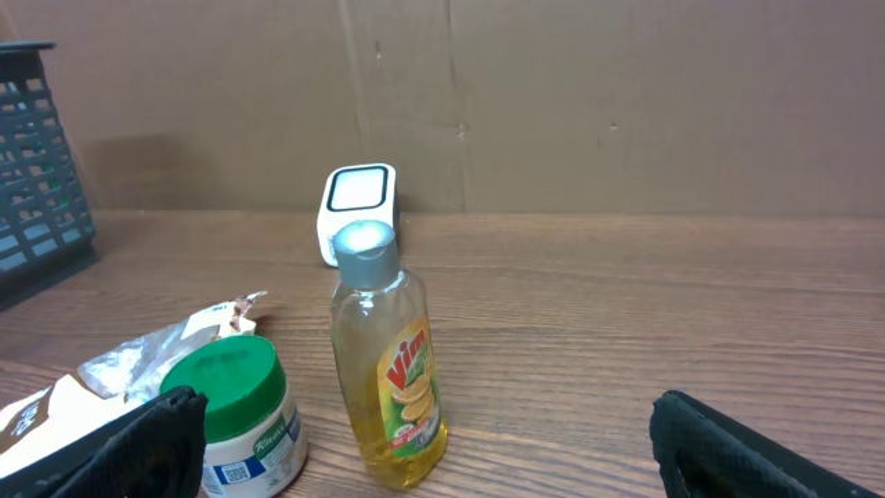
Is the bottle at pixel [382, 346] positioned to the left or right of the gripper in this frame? left
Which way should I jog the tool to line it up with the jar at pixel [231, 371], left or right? left
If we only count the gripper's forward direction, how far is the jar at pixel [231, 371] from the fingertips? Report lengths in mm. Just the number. 133
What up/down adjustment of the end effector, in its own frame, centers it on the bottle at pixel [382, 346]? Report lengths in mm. down: 69
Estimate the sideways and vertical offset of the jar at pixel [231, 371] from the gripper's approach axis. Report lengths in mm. left: 121, then down: 103
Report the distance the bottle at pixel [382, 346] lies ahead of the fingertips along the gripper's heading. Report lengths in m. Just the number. 0.11
